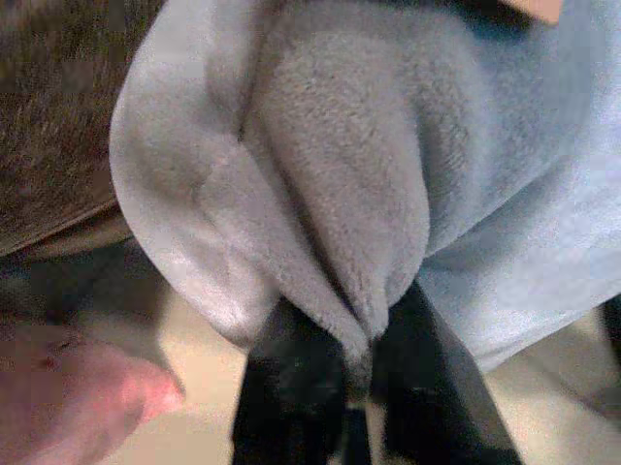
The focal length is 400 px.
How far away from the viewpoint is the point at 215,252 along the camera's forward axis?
0.08 meters

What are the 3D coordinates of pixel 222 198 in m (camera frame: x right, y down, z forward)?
(-0.016, -0.006, 0.071)

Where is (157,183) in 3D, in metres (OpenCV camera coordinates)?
(-0.033, -0.010, 0.084)

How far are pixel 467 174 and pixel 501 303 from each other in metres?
0.06

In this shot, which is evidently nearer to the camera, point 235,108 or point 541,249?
point 235,108

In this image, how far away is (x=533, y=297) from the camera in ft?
0.37

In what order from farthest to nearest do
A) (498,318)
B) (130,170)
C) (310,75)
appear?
(498,318), (130,170), (310,75)

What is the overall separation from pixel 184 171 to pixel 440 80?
4.9 centimetres

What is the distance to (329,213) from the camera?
0.205 feet

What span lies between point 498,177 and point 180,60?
66 mm

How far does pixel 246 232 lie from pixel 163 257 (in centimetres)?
3.6

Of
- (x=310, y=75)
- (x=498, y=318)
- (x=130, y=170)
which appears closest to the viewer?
(x=310, y=75)

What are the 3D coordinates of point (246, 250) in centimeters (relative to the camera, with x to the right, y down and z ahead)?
(-1.1, 0.3, 6.9)

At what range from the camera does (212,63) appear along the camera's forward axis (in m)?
0.07

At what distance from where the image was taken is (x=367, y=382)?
0.07m

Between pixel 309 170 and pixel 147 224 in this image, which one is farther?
pixel 147 224

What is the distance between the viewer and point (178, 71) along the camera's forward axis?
0.258ft

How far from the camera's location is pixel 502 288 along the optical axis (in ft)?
0.36

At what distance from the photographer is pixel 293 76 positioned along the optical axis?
6.3 cm

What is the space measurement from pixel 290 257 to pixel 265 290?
0.43 inches

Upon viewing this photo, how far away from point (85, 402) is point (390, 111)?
0.35 m

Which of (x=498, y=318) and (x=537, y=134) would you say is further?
(x=498, y=318)

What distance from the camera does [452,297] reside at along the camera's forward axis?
4.17 inches
